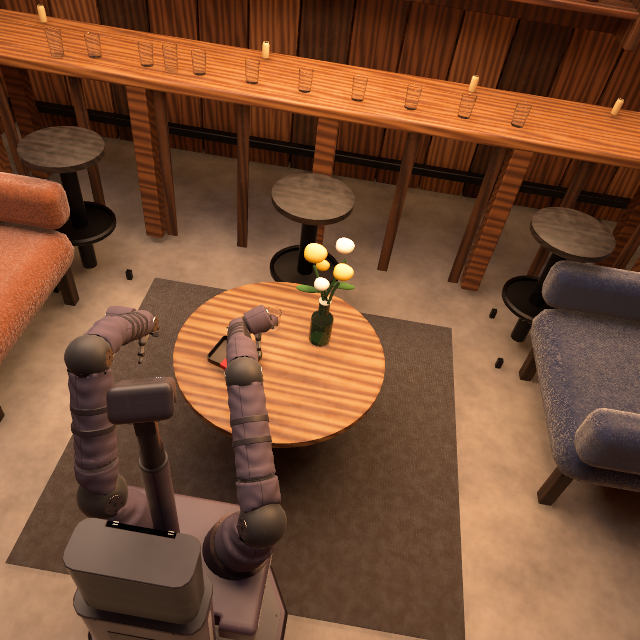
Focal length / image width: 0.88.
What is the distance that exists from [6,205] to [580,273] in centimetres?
259.3

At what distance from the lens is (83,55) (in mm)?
2783

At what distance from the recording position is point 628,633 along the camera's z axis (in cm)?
212.9

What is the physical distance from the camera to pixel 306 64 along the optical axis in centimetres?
299.7

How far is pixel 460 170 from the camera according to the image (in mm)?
4008

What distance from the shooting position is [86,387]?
47.96 inches

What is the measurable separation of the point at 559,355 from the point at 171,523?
74.44 inches

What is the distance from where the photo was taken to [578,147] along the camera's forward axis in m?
2.654

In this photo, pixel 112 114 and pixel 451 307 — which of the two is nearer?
pixel 451 307

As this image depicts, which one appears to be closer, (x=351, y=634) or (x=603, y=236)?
(x=351, y=634)

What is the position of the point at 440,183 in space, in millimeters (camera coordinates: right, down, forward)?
(875, -991, 4103)

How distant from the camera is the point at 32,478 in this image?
90.78 inches

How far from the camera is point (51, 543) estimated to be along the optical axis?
6.987ft

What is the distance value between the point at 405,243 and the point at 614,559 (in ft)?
6.950

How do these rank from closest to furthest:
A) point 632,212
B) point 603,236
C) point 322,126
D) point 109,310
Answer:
point 109,310 < point 603,236 < point 322,126 < point 632,212

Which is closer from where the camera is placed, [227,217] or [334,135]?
[334,135]

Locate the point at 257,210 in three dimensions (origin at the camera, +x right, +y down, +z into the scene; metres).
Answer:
(-0.417, -0.730, 3.770)

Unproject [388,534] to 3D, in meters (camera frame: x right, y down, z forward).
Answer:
(0.278, 0.871, 2.293)

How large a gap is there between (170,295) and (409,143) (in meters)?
1.500

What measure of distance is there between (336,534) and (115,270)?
6.330 ft

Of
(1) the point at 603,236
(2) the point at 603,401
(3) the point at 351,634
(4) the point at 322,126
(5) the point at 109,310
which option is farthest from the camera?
(4) the point at 322,126

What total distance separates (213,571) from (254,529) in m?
0.229

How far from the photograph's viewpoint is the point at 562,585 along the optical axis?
2229 mm
